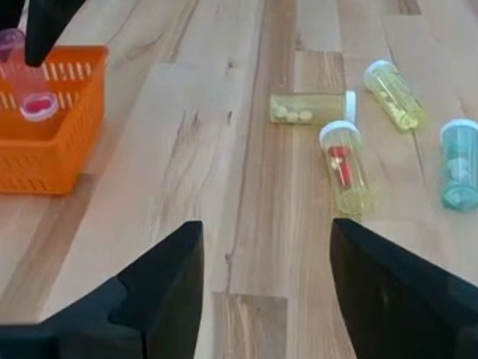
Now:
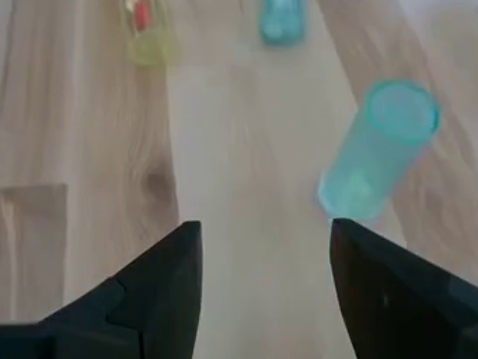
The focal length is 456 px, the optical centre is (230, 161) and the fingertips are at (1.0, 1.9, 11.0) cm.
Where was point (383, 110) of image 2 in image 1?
out of view
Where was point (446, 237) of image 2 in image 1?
out of view
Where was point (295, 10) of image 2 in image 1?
[473, 184]
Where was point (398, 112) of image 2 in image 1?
out of view
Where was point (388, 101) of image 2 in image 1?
out of view
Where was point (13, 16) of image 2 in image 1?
[245, 162]
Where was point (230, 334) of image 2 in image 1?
out of view
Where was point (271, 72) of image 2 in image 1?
[452, 233]
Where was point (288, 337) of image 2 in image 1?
out of view
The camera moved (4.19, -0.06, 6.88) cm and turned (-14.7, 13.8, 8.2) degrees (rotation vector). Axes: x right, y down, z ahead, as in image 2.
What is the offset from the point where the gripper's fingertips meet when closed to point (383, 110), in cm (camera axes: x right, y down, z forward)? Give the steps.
Same point in image 1: out of view, so can't triangulate
Depth by eye ≈ 13.7 cm
Right of the camera = (x - centre x) · depth / focal length = (383 - 230) · 13.7 / 456 = 4.6 cm
Down from the camera = (y - centre y) · depth / focal length = (110 - 161) · 13.7 / 456 = -1.5 cm
From the fingertips = (right, down, depth) - fingertips = (4.6, -1.5, 13.7) - (1.0, 1.9, 11.0) = (3.6, -3.4, 2.7) cm
Between the fingers? no
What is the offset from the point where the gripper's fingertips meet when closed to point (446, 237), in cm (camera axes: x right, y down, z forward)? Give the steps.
Same point in image 1: out of view, so can't triangulate
Depth by eye ≈ 18.0 cm
Right of the camera = (x - centre x) · depth / focal length = (446 - 230) · 18.0 / 456 = 8.5 cm
Down from the camera = (y - centre y) · depth / focal length = (237 - 161) · 18.0 / 456 = 3.0 cm
From the fingertips = (right, down, depth) - fingertips = (8.5, 3.0, 18.0) - (1.0, 1.9, 11.0) = (7.5, 1.1, 7.0) cm
Between the fingers? no
